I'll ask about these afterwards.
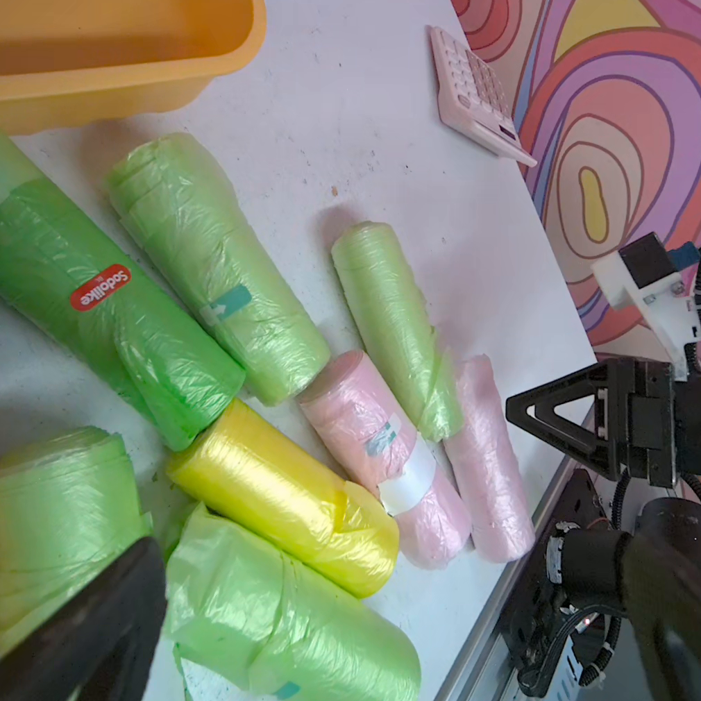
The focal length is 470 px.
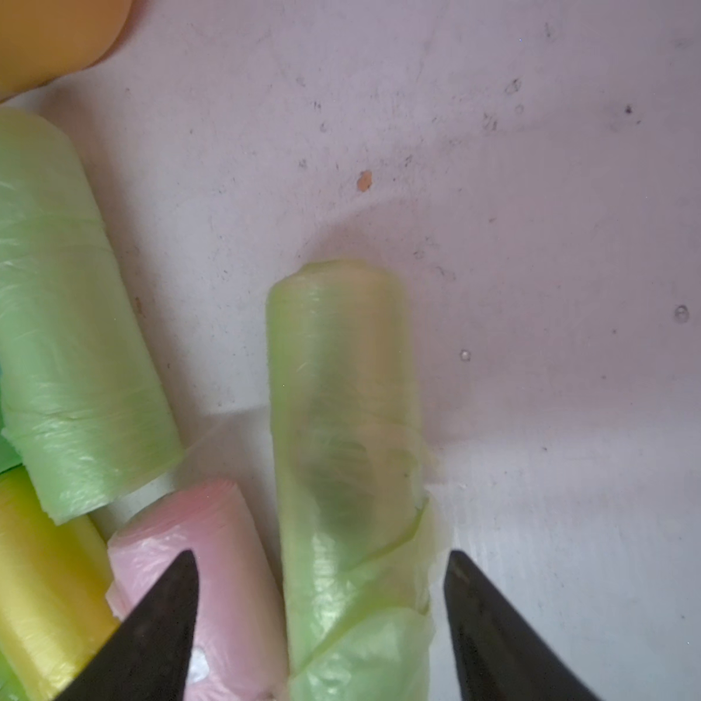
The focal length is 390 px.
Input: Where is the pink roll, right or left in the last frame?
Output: left
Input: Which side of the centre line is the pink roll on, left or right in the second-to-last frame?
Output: right
